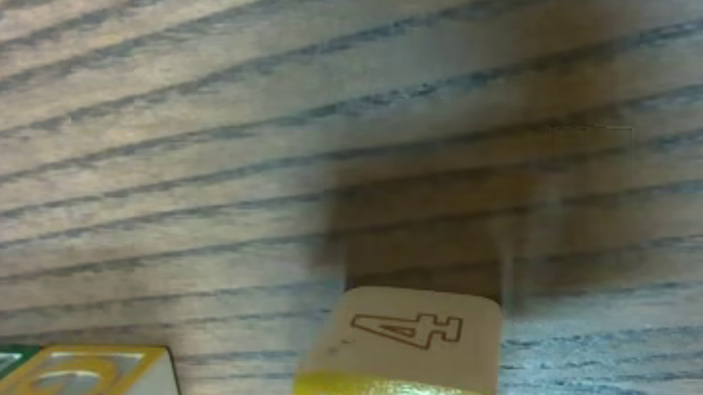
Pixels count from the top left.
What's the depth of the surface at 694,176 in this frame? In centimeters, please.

9.9 cm

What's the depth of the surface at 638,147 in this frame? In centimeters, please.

10.0 cm

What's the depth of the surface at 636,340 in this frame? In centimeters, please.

10.9 cm

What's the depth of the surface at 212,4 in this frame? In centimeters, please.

11.1 cm

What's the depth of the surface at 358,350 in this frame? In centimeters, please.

9.5 cm

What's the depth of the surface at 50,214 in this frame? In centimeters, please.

13.2 cm

